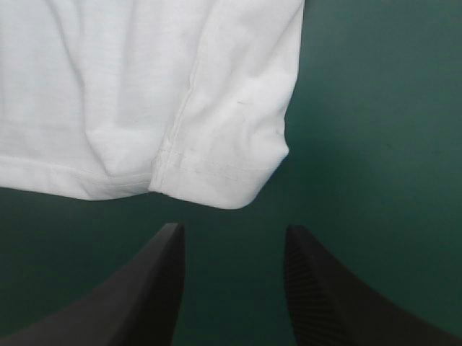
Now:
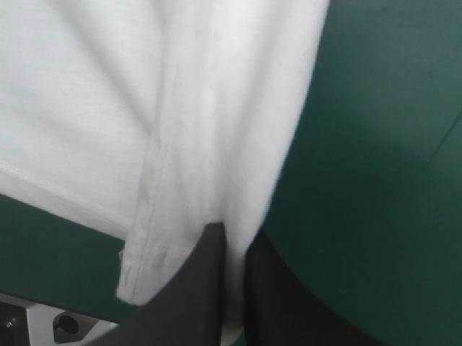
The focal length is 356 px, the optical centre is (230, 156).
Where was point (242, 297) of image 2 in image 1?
on the gripper
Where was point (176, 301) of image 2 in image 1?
on the gripper
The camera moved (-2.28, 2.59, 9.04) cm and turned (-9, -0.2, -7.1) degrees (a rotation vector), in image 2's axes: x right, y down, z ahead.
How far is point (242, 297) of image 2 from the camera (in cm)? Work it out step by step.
Match in image 1: it moves with the camera, so can't triangulate
Estimated depth: about 10.5 cm
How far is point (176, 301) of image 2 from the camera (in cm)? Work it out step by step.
Match in image 1: it moves with the camera, so can't triangulate
Estimated depth: about 7.4 cm
